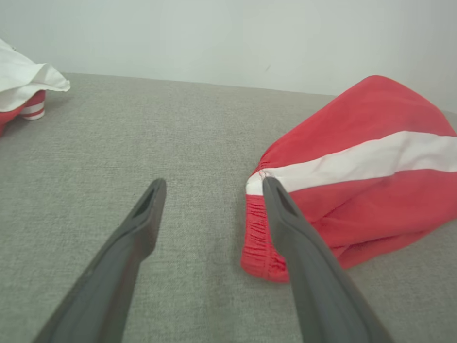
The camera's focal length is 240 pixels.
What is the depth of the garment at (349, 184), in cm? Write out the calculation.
Physical span ≈ 12.8 cm
Edge pixels: (316, 112), (381, 253)
Apparent span = √((381 - 316)² + (253 - 112)²) = 155 px
Depth = focal length · physical span / apparent span = 240 · 12.8 / 155 = 19.8 cm
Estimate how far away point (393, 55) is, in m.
0.612
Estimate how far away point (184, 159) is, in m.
0.231
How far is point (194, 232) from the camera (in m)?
0.178
